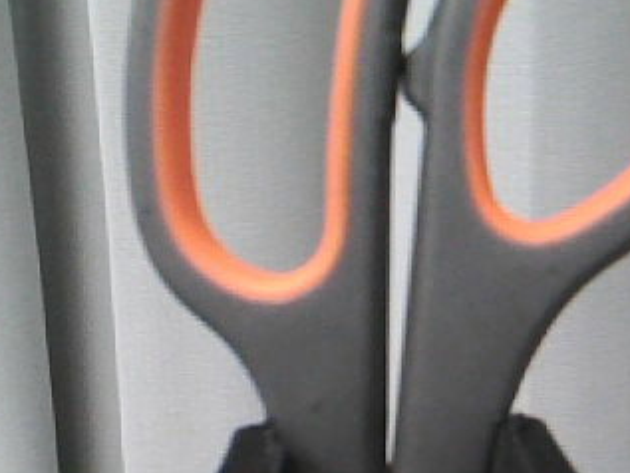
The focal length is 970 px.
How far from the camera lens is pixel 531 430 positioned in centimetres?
10.6

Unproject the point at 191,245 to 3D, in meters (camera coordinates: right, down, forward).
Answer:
(-0.015, 0.001, 0.121)

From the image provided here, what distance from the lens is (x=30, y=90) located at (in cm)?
43.0

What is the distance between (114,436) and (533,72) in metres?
0.268

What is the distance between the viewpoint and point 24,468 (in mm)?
464

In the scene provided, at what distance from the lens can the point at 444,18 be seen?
0.390ft

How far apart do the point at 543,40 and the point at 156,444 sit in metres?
0.240

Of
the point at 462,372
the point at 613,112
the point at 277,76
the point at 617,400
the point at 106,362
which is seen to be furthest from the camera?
the point at 106,362

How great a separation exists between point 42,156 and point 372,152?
0.345 meters

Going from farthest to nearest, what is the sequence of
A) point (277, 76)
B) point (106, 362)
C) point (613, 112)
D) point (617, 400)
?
point (106, 362) → point (277, 76) → point (617, 400) → point (613, 112)

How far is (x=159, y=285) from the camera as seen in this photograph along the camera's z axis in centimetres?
40.1

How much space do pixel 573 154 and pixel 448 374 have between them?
0.220 metres

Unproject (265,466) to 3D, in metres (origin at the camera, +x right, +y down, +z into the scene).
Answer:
(-0.005, 0.024, 0.101)

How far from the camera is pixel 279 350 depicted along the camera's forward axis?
118 millimetres

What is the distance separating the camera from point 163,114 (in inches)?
4.91

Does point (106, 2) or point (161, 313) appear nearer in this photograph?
point (106, 2)

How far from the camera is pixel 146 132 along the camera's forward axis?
0.125 meters

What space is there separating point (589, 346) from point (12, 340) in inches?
9.91

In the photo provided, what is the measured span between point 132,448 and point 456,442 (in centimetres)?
33.6

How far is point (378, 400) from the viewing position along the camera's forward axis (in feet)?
0.383

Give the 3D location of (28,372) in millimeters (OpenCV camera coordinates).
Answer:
(-127, 61, 450)

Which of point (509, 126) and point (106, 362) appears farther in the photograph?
point (106, 362)

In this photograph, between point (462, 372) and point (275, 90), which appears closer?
point (462, 372)
